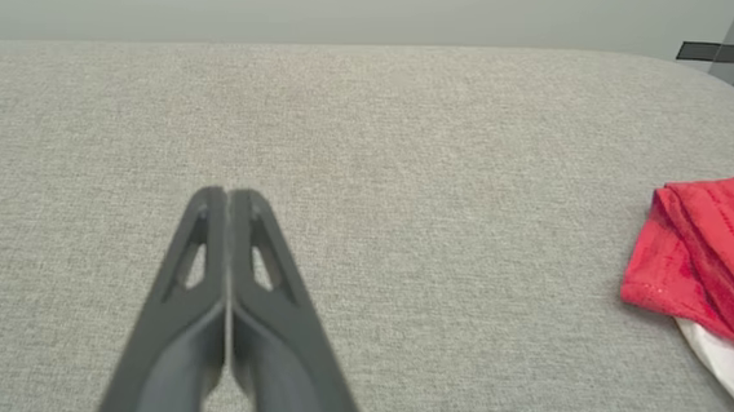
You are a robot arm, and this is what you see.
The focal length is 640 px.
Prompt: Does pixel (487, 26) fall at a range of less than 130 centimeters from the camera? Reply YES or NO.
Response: YES

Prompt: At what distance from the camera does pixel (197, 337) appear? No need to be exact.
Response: Around 8 centimeters

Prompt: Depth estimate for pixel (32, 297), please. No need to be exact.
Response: Around 26 centimeters

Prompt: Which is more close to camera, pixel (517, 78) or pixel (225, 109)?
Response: Pixel (225, 109)

